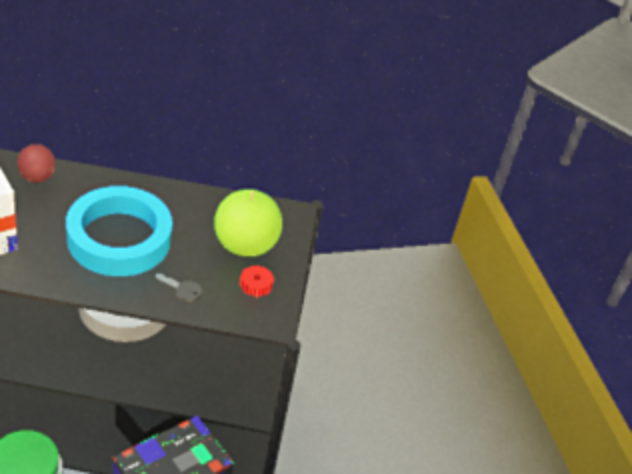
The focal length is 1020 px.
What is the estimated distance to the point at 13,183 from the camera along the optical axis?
1.057m

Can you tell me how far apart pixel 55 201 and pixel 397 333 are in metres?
0.526

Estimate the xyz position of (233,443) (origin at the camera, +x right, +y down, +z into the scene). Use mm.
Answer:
(-97, 243, 1200)

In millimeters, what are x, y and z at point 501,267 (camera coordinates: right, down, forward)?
(241, 40, 1385)

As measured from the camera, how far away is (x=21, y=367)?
1.059m

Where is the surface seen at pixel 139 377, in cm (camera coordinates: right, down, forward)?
(-18.8, 14.9, 107.4)

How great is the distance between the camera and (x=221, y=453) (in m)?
1.001

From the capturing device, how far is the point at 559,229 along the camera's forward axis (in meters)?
2.784

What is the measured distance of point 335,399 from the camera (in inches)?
50.31

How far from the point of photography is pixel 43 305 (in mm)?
1125

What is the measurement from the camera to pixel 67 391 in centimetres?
104.6

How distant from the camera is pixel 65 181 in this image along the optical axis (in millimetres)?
1071

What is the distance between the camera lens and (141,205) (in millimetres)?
1033
